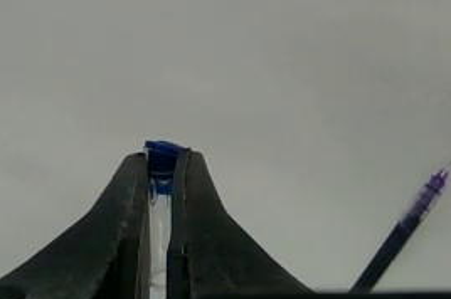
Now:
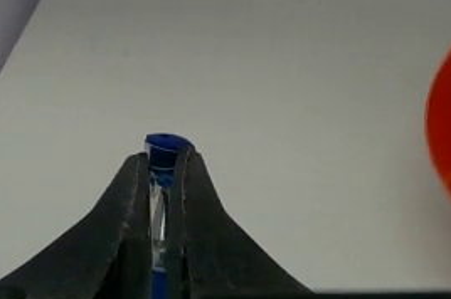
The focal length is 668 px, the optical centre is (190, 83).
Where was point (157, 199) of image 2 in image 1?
on the gripper
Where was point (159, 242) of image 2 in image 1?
on the gripper
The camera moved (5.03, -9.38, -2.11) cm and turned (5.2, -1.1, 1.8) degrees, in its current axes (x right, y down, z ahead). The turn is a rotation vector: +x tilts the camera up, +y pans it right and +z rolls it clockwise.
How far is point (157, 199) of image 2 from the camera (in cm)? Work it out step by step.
Match in image 1: it moves with the camera, so can't triangulate
Depth by eye: about 11.6 cm
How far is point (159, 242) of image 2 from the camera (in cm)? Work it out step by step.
Match in image 1: it moves with the camera, so can't triangulate
Depth by eye: about 10.1 cm
